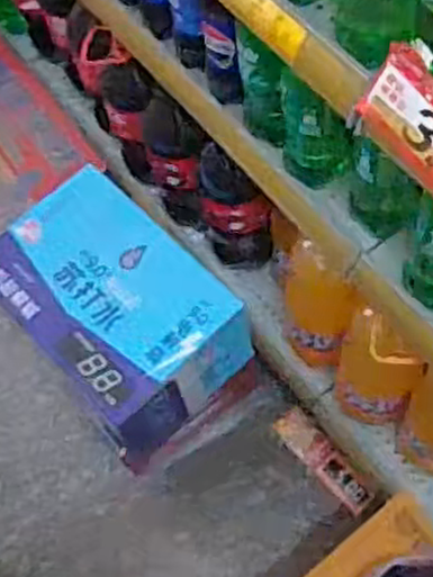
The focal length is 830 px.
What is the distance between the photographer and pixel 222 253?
125.3 centimetres

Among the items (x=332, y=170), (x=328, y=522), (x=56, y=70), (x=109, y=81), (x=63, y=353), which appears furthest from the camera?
(x=56, y=70)

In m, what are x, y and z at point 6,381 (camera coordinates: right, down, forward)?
(-0.347, 0.152, 1.427)

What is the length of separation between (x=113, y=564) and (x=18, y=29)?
2.948ft

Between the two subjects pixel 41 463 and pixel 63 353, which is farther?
pixel 41 463

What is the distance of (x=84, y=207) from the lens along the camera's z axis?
46.03 inches

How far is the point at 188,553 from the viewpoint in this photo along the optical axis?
4.262ft

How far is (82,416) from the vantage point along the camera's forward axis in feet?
4.51

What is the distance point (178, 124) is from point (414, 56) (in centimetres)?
59.2

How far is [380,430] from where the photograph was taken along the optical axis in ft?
3.85

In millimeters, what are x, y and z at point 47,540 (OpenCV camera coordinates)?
(-253, 378, 1319)

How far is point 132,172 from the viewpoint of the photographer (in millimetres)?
1351

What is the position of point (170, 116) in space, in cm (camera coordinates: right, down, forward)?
(-6.4, -23.8, 114.3)

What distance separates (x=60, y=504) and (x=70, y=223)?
45.8cm

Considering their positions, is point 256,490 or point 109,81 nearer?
point 109,81

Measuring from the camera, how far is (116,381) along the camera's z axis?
104.9 centimetres

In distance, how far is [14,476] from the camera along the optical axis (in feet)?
4.51

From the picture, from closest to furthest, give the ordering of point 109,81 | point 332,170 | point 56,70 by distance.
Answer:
point 332,170 → point 109,81 → point 56,70

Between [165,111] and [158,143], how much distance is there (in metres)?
0.06

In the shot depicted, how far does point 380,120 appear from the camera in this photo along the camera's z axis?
0.59 metres

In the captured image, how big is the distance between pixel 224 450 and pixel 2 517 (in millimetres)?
354

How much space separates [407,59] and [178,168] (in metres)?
0.64

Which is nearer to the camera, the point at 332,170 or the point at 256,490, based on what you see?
the point at 332,170
